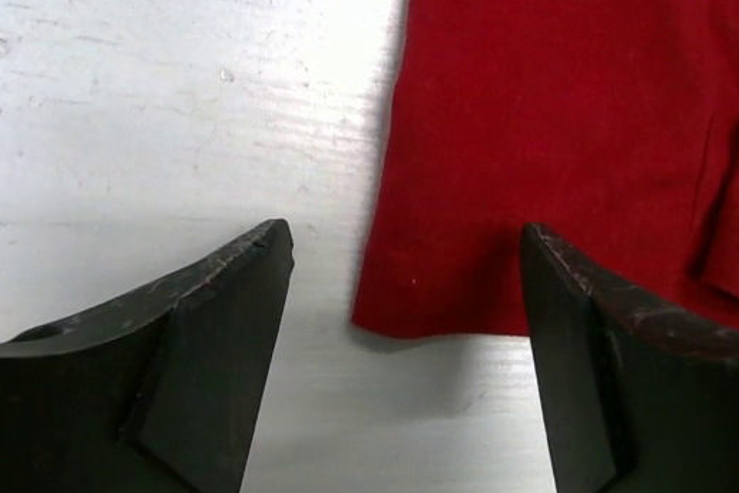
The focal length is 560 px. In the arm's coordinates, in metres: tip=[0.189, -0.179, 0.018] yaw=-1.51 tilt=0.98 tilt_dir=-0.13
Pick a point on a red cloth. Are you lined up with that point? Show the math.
Red cloth: pixel (648, 68)
Spot straight below the gripper: (395, 232)
Offset right in the image ≈ 0.081 m
Offset up in the image ≈ 0.052 m
Image right, in the arm's axes = (cos(yaw), sin(yaw)) = (cos(-1.51), sin(-1.51)) = (0.061, -0.998)
Image up, in the arm's axes = (-sin(yaw), cos(yaw)) = (0.998, 0.061)
Move = offset right · image right + offset up · image up = 0.081 · (0.061, -0.998) + 0.052 · (0.998, 0.061) = (0.057, -0.078) m
Goal = tip + move = (0.189, -0.179) + (0.057, -0.078) = (0.246, -0.257) m
Distance to move = √(0.057² + (-0.078)²) = 0.097 m
Lined up (within 0.02 m)? 0.097 ≥ 0.02, so no
